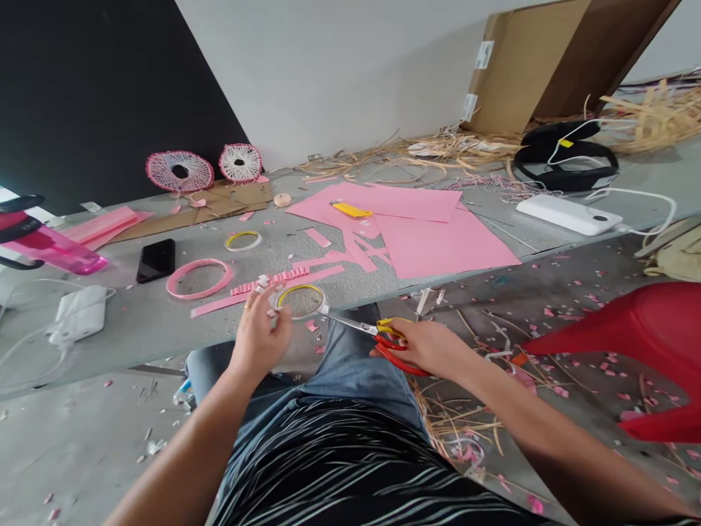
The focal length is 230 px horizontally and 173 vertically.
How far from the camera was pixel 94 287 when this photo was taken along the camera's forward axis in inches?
18.95

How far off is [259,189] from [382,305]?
0.98 metres

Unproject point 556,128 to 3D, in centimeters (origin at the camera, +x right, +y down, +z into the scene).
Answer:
(52.1, -45.3, 60.3)

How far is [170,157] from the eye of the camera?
0.74 meters

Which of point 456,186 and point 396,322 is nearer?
point 396,322

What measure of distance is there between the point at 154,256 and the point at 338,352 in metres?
0.56

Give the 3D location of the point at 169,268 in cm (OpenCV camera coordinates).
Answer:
(-42.4, 1.6, 52.5)

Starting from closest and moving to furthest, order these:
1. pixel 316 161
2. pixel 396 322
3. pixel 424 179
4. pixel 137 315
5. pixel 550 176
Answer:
pixel 396 322, pixel 137 315, pixel 550 176, pixel 424 179, pixel 316 161

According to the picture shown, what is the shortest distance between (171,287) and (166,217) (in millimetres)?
431

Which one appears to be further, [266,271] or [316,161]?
[316,161]

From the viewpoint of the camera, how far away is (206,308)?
422 mm

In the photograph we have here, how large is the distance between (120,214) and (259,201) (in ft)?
1.66

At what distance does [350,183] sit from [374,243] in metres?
0.36

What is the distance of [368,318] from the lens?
0.62m

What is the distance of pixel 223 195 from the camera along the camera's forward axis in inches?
30.58

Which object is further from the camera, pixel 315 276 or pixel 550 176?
pixel 550 176

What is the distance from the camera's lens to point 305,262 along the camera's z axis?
0.48 metres

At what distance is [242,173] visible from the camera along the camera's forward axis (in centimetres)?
80.6

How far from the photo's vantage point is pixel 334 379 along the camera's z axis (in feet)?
1.62

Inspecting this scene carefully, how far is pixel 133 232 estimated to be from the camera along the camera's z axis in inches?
26.62

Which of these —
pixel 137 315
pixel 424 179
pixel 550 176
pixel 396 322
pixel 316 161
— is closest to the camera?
pixel 396 322

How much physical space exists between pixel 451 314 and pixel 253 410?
102.3cm

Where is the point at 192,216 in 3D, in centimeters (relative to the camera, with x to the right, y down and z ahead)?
(-48.9, -19.2, 69.5)
